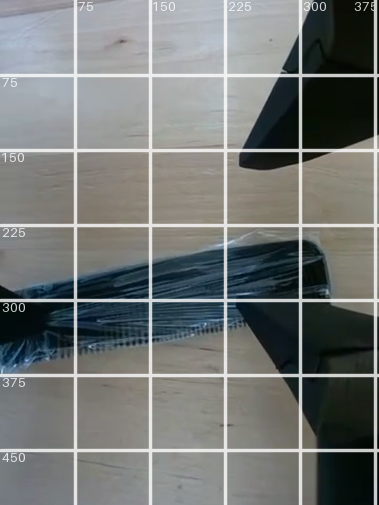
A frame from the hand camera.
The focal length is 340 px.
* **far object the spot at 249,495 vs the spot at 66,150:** spot at 66,150
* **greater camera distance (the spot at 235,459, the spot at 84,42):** spot at 84,42
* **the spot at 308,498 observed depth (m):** 0.10
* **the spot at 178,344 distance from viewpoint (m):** 0.12
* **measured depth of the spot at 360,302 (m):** 0.11
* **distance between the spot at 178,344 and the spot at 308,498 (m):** 0.06
